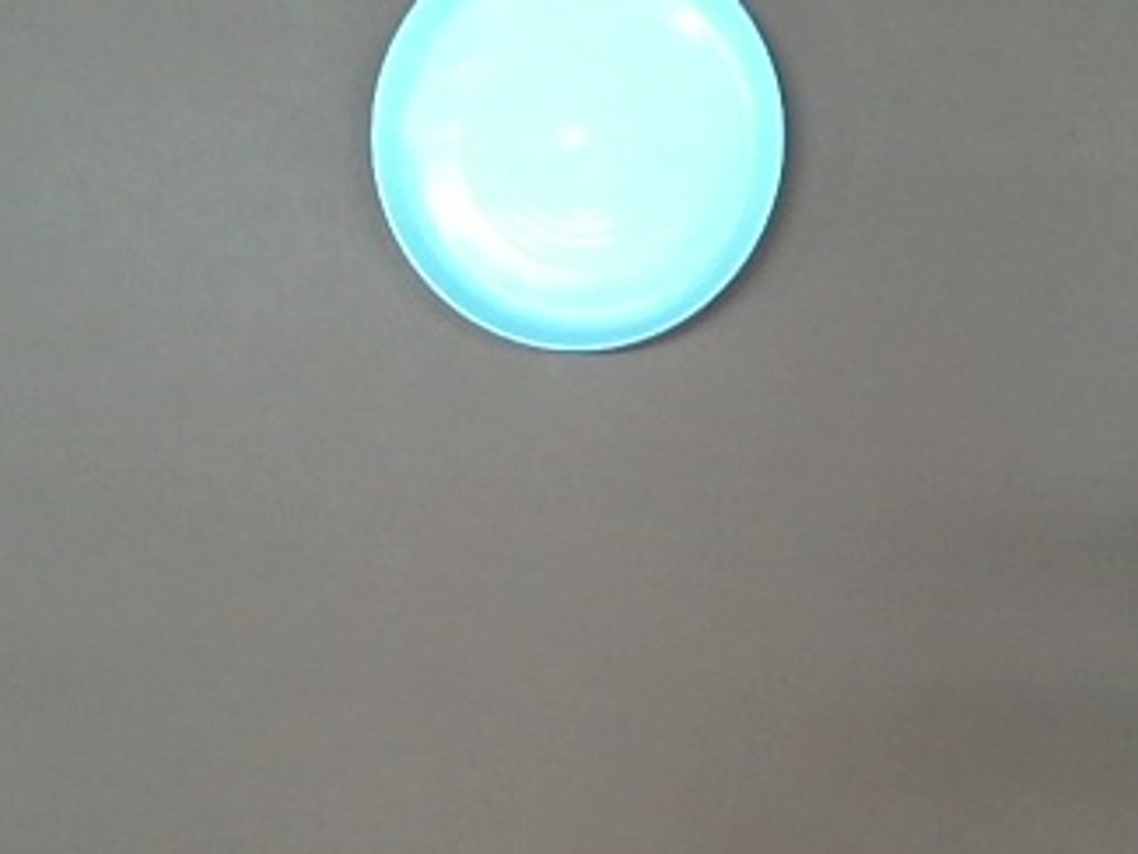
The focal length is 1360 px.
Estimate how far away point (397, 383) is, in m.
0.64
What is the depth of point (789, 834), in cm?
67.1
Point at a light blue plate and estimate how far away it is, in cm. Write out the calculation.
Pixel: (579, 106)
Edges: (372, 136), (782, 136)
Size in pixels = 782 − 372 = 410 px
True size ≈ 18.4 cm
Depth = focal length × true size ÷ size in pixels = 1360 × 18.4 ÷ 410 = 61.0 cm
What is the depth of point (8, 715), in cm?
68.4
